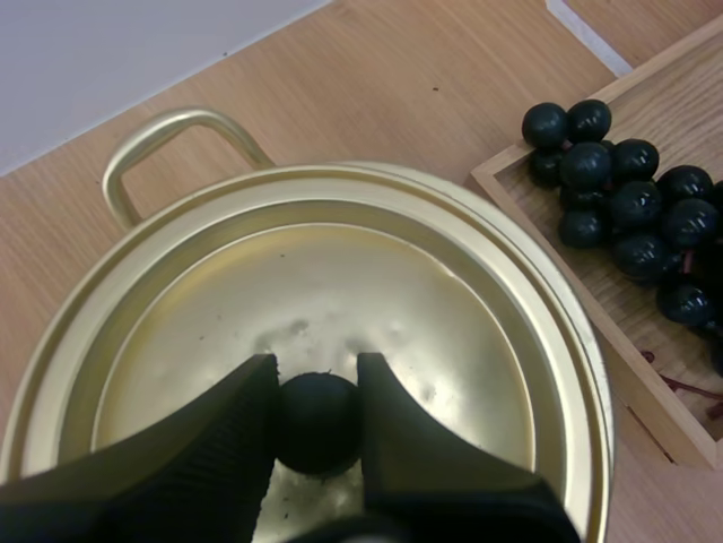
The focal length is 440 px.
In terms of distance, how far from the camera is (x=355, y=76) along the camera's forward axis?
10.07 inches

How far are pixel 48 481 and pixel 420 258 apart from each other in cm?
11.3

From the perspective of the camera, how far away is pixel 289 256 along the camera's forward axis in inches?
5.86

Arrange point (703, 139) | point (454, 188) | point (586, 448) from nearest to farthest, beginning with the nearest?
point (586, 448)
point (454, 188)
point (703, 139)

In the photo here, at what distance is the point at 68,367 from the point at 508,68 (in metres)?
0.261

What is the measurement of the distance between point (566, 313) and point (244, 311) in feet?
0.344

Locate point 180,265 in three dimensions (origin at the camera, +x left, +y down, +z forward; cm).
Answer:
(6.3, -0.2, 14.6)

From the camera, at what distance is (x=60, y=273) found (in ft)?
0.724

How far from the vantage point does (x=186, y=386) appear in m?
0.138

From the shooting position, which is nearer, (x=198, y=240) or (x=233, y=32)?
(x=198, y=240)

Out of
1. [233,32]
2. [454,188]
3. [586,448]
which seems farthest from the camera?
[233,32]

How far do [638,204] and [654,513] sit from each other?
0.135 meters

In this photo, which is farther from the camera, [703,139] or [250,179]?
[703,139]

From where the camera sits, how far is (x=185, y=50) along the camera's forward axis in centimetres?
25.6

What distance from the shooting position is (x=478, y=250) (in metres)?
0.148

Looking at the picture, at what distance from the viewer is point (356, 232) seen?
0.152 m

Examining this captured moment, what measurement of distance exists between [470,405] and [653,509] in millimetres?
128

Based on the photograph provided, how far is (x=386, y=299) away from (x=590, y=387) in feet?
0.227

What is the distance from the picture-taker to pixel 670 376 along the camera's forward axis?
0.652 ft

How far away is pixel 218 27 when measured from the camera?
10.18 inches

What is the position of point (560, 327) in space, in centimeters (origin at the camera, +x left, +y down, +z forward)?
(-6.2, 1.9, 14.2)

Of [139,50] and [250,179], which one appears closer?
[250,179]

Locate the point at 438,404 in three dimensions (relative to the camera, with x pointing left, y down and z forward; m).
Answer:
(-0.021, 0.041, 0.133)
